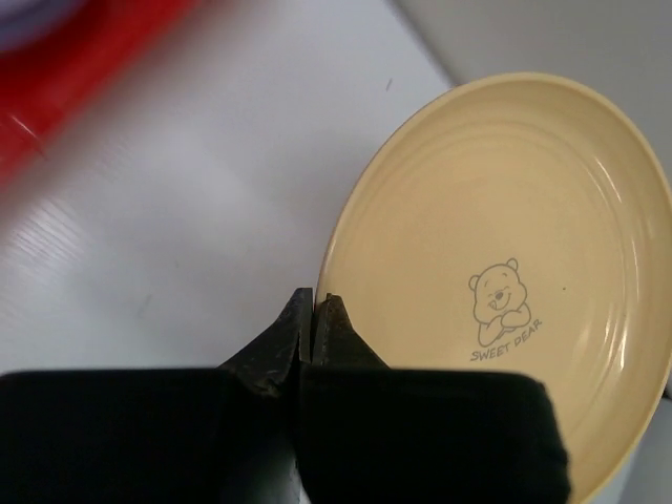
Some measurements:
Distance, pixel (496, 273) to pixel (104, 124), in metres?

My estimate is 0.251 metres.

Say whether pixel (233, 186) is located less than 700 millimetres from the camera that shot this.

yep

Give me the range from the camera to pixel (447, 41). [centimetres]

37.2 centimetres from the camera.

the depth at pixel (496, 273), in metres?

I'd estimate 0.182 metres.

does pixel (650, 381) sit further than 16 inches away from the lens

nope

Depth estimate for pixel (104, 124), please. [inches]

Roughly 10.3 inches.

